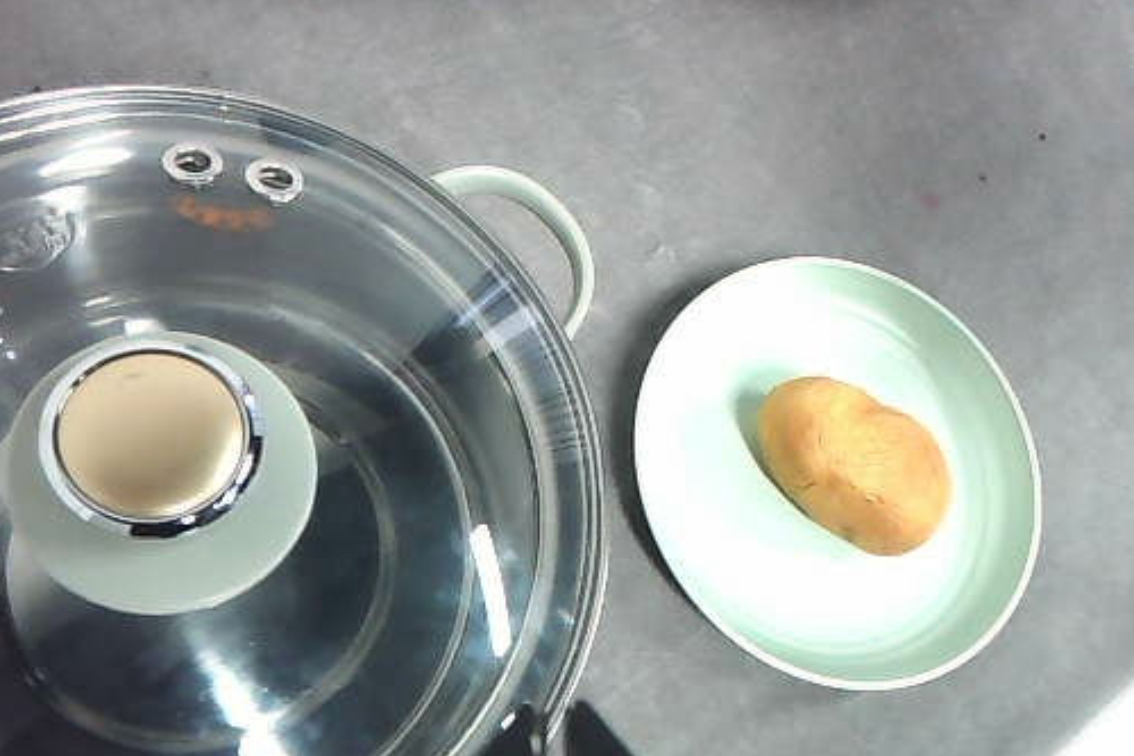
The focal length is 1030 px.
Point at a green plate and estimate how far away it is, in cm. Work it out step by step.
Position in the image: (840, 616)
Opposite edges: (737, 272), (938, 674)
Size in pixels = sqrt((938 - 737)**2 + (674 - 272)**2) = 449 px
Actual size ~ 20.7 cm
Distance from the camera = focal length * actual size / size in pixels = 1030 * 20.7 / 449 = 47.5 cm
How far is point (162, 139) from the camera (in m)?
0.305
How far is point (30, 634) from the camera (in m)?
0.356
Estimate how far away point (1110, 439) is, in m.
0.551
